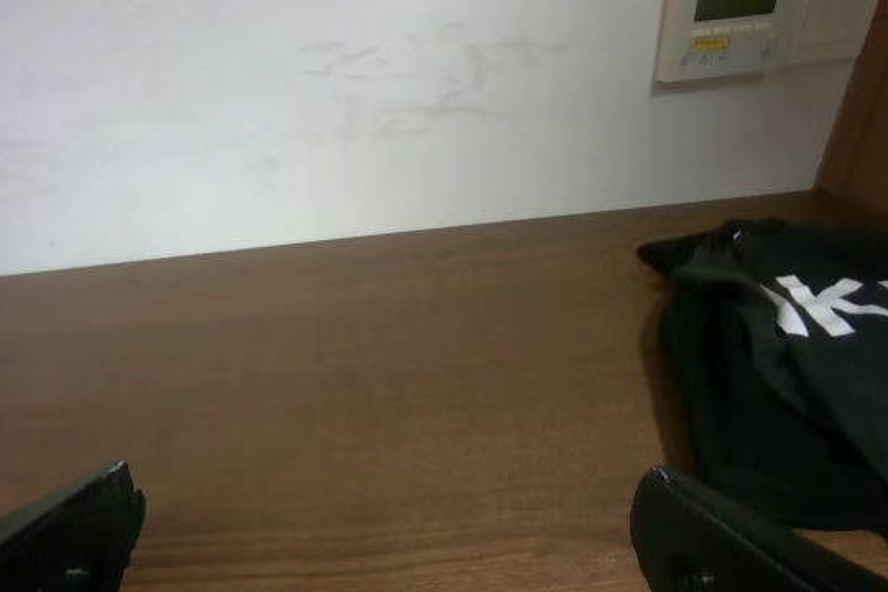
distance from fingertips to the black garment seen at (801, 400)? Measure in metres. Tell me briefly.

The gap is 0.338 meters.

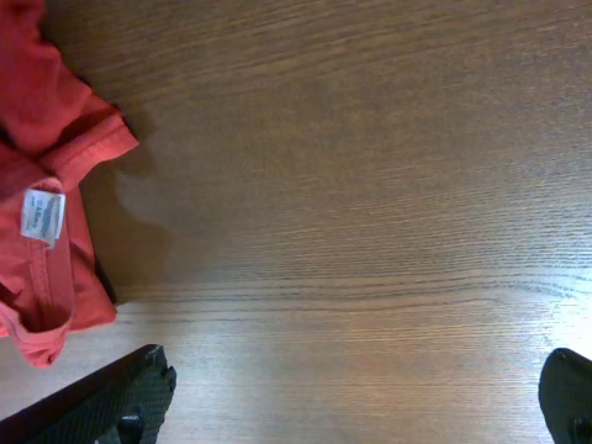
distance from fingertips to the red cloth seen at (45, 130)? Measure in metres. Tell me briefly.

The gap is 0.296 meters.

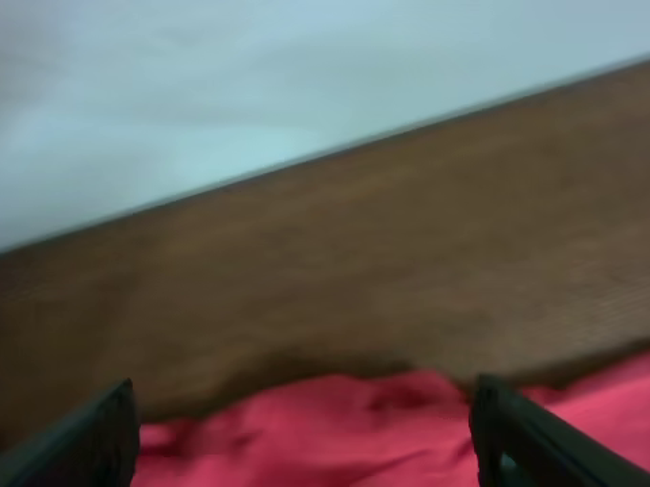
distance from fingertips to the red cloth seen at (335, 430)? Measure in metres. Tell me briefly.

The gap is 0.122 meters.

